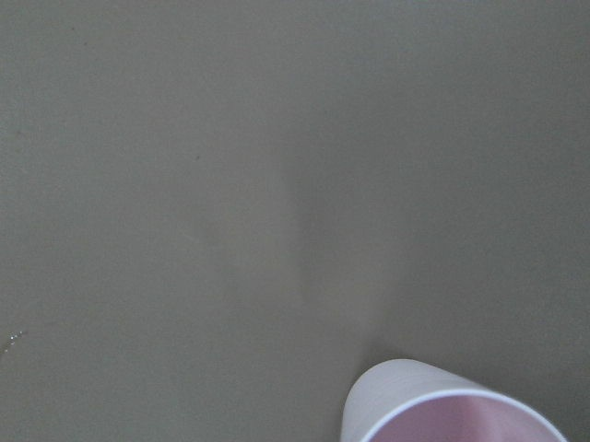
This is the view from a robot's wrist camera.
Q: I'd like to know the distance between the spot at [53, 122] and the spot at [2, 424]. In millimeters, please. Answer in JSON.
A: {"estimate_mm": 152}
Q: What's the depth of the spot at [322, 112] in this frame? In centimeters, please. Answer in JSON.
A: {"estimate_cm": 21.4}
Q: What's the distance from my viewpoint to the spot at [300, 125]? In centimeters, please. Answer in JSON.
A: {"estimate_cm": 21.4}
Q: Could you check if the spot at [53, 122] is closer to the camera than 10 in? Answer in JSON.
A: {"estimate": true}
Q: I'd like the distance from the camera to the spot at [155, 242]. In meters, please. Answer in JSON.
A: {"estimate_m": 0.213}
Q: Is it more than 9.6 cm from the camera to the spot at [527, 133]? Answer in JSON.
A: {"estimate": true}
